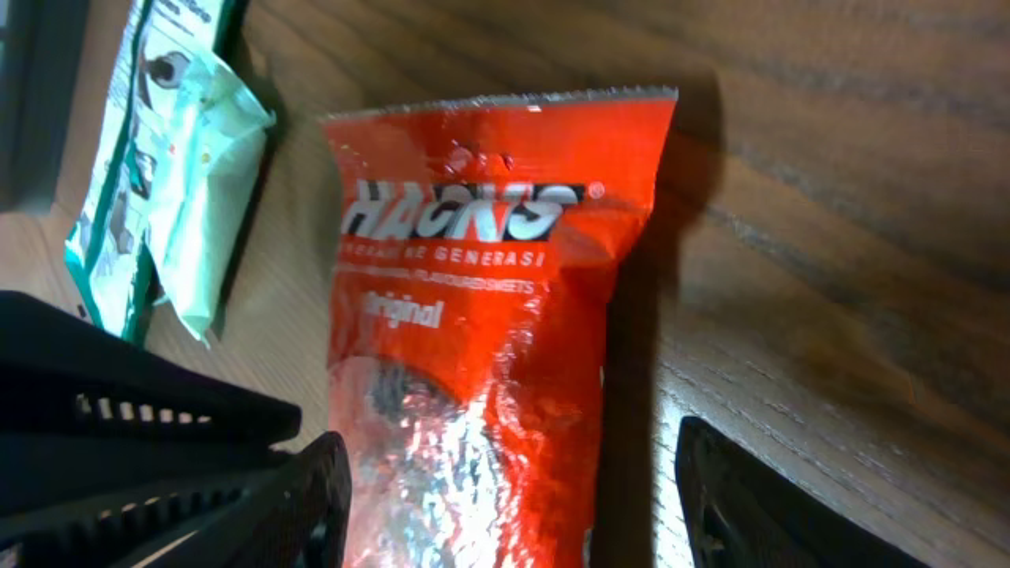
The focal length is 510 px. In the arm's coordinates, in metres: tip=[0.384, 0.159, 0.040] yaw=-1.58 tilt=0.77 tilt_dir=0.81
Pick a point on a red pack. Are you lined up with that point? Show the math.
Red pack: at (499, 186)
Going straight down, the gripper lands at: (552, 448)
Error right in the image ≈ -0.017 m
Error up in the image ≈ 0.060 m
Image right, in the arm's axes = (cos(yaw), sin(yaw)) = (cos(-1.58), sin(-1.58)) = (-0.009, -1.000)
Image up, in the arm's axes = (-sin(yaw), cos(yaw)) = (1.000, -0.009)
Move = error right × image right + error up × image up = -0.017 × (-0.009, -1.000) + 0.060 × (1.000, -0.009) = (0.060, 0.016) m
Target = tip + move = (0.384, 0.159) + (0.060, 0.016) = (0.444, 0.175) m
Length of the move = √(0.060² + 0.016²) = 0.062 m
Lined up (within 0.02 m)? 0.062 ≥ 0.02, so no
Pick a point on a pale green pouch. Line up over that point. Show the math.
Pale green pouch: at (215, 141)
Going straight down, the gripper lands at: (552, 448)
Error right in the image ≈ -0.165 m
Error up in the image ≈ 0.101 m
Image right, in the arm's axes = (cos(yaw), sin(yaw)) = (cos(-1.58), sin(-1.58)) = (-0.009, -1.000)
Image up, in the arm's axes = (-sin(yaw), cos(yaw)) = (1.000, -0.009)
Move = error right × image right + error up × image up = -0.165 × (-0.009, -1.000) + 0.101 × (1.000, -0.009) = (0.102, 0.164) m
Target = tip + move = (0.384, 0.159) + (0.102, 0.164) = (0.486, 0.323) m
Length of the move = √(0.102² + 0.164²) = 0.193 m
Already lined up (within 0.02 m)? 0.193 ≥ 0.02, so no
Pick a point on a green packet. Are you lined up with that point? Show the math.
Green packet: at (177, 29)
Going straight down, the gripper lands at: (552, 448)
Error right in the image ≈ -0.230 m
Error up in the image ≈ 0.177 m
Image right, in the arm's axes = (cos(yaw), sin(yaw)) = (cos(-1.58), sin(-1.58)) = (-0.009, -1.000)
Image up, in the arm's axes = (-sin(yaw), cos(yaw)) = (1.000, -0.009)
Move = error right × image right + error up × image up = -0.230 × (-0.009, -1.000) + 0.177 × (1.000, -0.009) = (0.179, 0.228) m
Target = tip + move = (0.384, 0.159) + (0.179, 0.228) = (0.563, 0.387) m
Length of the move = √(0.179² + 0.228²) = 0.290 m
Lined up (within 0.02 m)? 0.290 ≥ 0.02, so no
